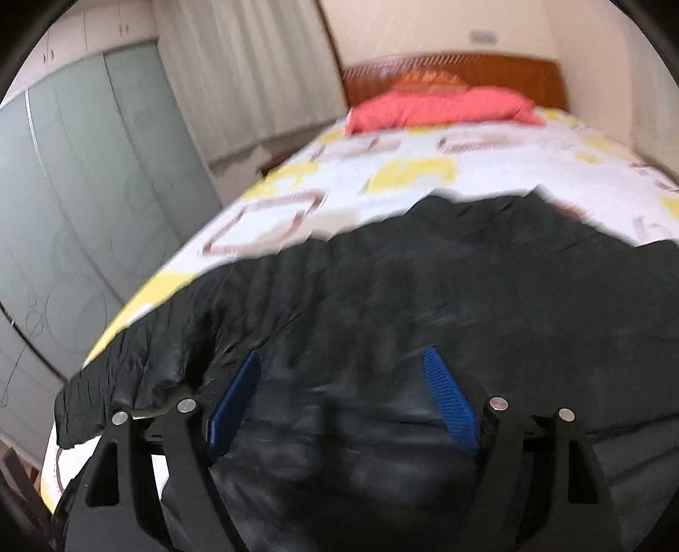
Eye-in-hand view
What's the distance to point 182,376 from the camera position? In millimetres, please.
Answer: about 183 mm
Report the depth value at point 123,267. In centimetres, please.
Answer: about 131.4 cm
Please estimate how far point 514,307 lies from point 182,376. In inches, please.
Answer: about 11.2 in
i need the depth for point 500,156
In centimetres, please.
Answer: about 46.3 cm
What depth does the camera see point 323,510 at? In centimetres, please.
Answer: about 10.6 cm
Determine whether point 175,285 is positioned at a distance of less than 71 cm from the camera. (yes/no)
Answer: yes
